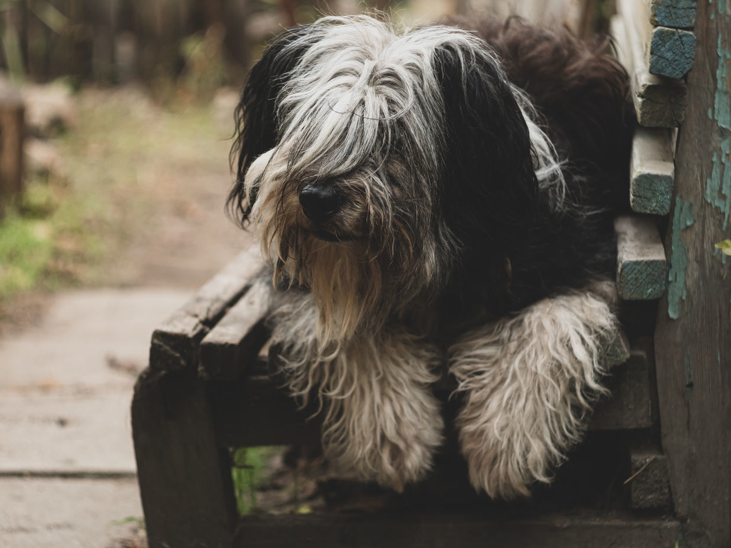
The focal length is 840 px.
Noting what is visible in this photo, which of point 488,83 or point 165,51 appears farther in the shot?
point 165,51

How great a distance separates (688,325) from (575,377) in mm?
322

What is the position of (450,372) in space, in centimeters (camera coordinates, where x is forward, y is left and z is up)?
(227, -23, -27)

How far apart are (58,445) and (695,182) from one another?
259 centimetres

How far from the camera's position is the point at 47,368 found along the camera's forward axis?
4.19 meters

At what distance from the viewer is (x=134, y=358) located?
4252mm

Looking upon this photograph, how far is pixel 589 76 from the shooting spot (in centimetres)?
266

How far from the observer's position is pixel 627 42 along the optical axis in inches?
112

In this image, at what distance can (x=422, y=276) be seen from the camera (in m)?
2.10

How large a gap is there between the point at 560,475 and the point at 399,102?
1.25 meters

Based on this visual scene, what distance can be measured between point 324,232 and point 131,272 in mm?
3732

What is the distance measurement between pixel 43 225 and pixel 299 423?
399 cm

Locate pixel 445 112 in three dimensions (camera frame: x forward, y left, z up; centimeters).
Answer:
(209, -20, 41)

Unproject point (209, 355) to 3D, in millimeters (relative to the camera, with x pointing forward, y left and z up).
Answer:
(2203, 410, -214)

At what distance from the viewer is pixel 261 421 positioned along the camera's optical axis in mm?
2375

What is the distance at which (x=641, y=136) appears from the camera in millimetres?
2335

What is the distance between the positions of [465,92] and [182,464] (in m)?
1.28

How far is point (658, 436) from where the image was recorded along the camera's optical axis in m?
2.27

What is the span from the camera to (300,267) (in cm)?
217

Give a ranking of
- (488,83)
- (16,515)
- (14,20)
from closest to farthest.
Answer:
(488,83)
(16,515)
(14,20)

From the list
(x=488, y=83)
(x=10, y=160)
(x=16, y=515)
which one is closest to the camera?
(x=488, y=83)

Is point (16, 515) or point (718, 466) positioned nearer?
point (718, 466)

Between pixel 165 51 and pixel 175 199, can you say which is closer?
pixel 175 199
